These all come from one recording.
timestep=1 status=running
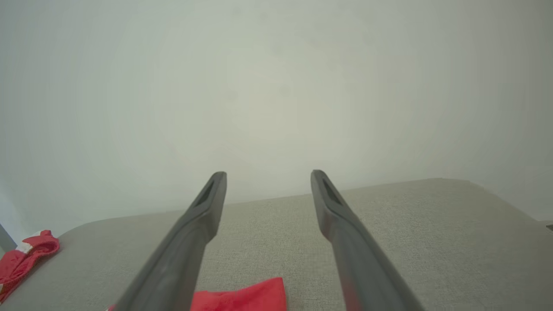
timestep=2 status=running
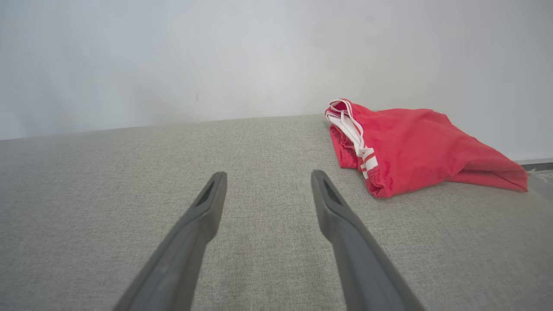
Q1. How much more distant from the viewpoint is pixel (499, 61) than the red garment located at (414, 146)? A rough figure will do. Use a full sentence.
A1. Pixel (499, 61) is more remote from the camera than the red garment located at (414, 146) by 292 mm.

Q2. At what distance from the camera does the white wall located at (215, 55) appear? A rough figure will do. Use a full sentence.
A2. From the viewpoint of this photo, the white wall located at (215, 55) is 483 mm away.

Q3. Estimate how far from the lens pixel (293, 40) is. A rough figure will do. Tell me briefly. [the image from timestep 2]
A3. The camera's distance to pixel (293, 40) comes out to 478 mm.

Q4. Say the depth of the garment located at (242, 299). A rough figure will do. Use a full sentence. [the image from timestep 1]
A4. By my estimate, the garment located at (242, 299) is 235 mm from the camera.

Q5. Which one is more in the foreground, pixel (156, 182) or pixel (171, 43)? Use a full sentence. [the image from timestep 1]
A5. Of pixel (156, 182) and pixel (171, 43), the one in front from the camera's view is pixel (171, 43).

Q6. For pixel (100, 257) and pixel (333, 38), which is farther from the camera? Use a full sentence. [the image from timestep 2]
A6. Of pixel (100, 257) and pixel (333, 38), the one farther from the camera is pixel (333, 38).

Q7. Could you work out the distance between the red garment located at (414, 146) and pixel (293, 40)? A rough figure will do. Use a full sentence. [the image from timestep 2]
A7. The actual distance between the red garment located at (414, 146) and pixel (293, 40) is close to 382 mm.

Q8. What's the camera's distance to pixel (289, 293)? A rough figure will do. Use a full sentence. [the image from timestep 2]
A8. From where the picture was taken, pixel (289, 293) is about 147 mm away.

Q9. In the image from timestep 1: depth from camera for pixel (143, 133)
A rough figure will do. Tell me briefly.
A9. Looking through the camera, pixel (143, 133) is about 657 mm away.

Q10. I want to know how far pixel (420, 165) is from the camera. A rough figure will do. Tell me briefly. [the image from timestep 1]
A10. The z-distance from the camera to pixel (420, 165) is 591 mm.

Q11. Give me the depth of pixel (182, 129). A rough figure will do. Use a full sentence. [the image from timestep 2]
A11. By my estimate, pixel (182, 129) is 369 mm from the camera.

